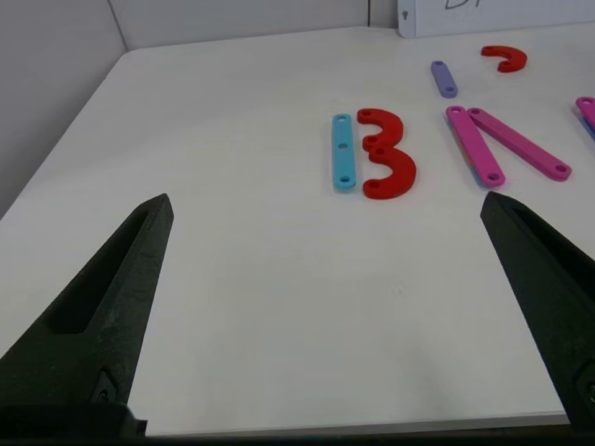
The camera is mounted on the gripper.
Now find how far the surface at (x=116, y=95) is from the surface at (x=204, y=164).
Estimated: 23.0 cm.
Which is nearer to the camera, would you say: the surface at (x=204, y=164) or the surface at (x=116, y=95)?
Going with the surface at (x=204, y=164).
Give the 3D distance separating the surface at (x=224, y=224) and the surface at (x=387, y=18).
Somewhere around 46.3 cm.
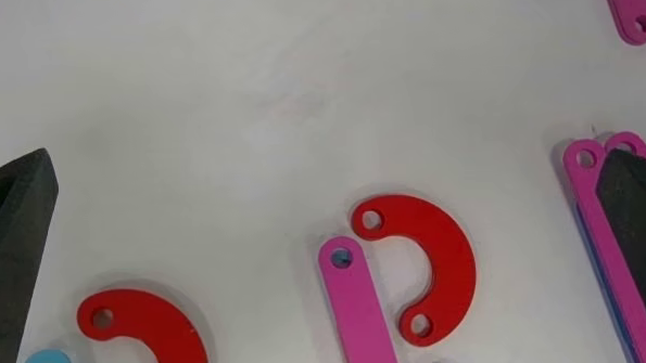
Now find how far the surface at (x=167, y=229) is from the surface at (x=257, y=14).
Estimated: 11.3 cm.
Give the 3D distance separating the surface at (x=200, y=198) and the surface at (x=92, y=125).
Somewhere around 6.1 cm.
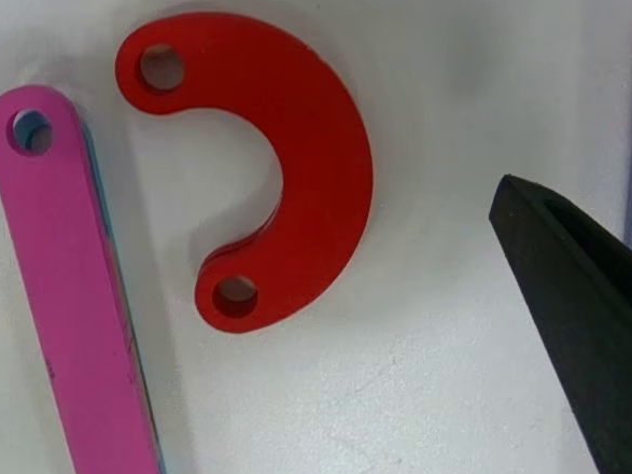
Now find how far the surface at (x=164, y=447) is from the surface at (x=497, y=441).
Estimated: 8.0 cm.
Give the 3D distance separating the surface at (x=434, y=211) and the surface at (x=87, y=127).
Somewhere around 7.6 cm.
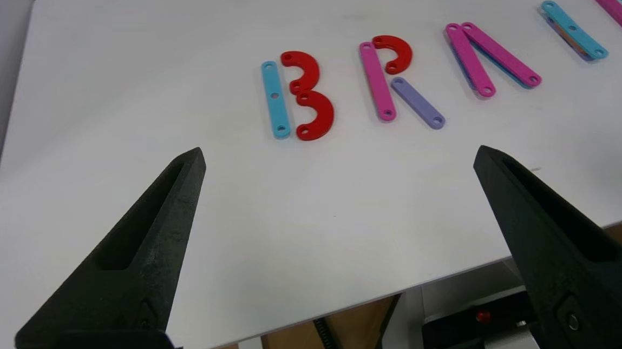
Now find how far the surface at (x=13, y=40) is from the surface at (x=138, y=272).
Estimated: 61.9 cm.
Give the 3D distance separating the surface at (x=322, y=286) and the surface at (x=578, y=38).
Somewhere around 43.3 cm.
